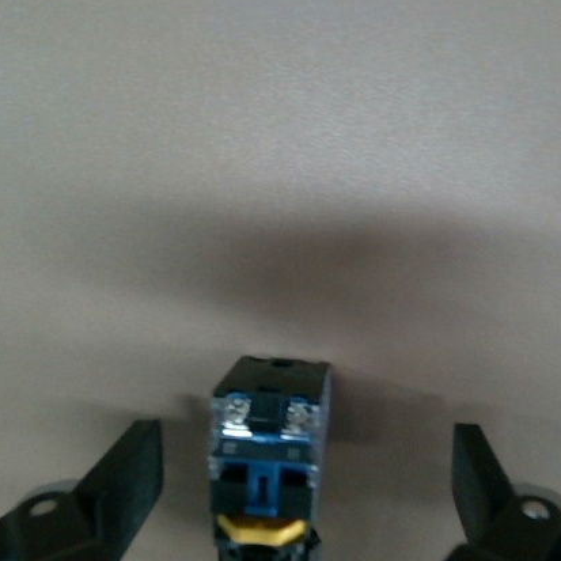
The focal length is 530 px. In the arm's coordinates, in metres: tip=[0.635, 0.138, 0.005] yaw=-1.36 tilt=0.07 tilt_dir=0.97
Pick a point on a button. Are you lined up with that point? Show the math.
Button: at (264, 444)
Going straight down, the gripper lands at: (312, 439)
Gap right in the image ≈ -0.010 m
Gap up in the image ≈ 0.008 m
Image right, in the arm's axes = (cos(yaw), sin(yaw)) = (cos(-1.36), sin(-1.36)) = (0.209, -0.978)
Image up, in the arm's axes = (-sin(yaw), cos(yaw)) = (0.978, 0.209)
Move = gap right × image right + gap up × image up = -0.010 × (0.209, -0.978) + 0.008 × (0.978, 0.209) = (0.006, 0.011) m
Goal = tip + move = (0.635, 0.138) + (0.006, 0.011) = (0.641, 0.149) m
Distance to move = √(0.006² + 0.011²) = 0.013 m
Lined up (within 0.02 m)? 0.013 < 0.02, so yes
